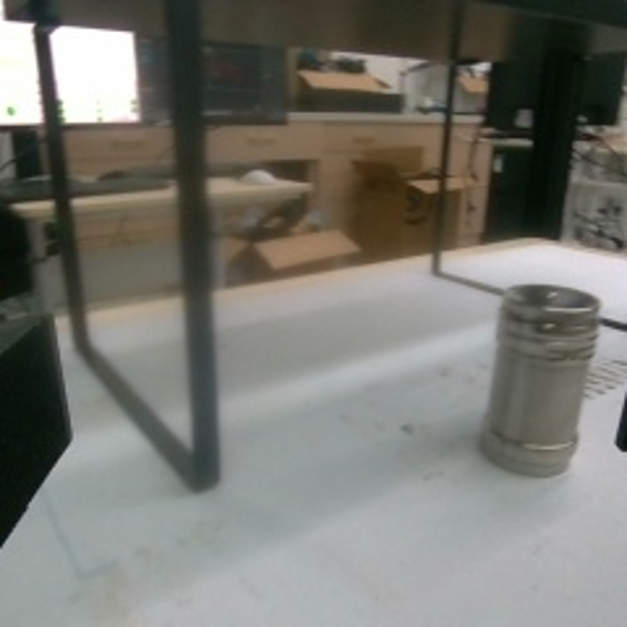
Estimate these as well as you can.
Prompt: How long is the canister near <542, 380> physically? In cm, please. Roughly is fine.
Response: 8 centimeters.

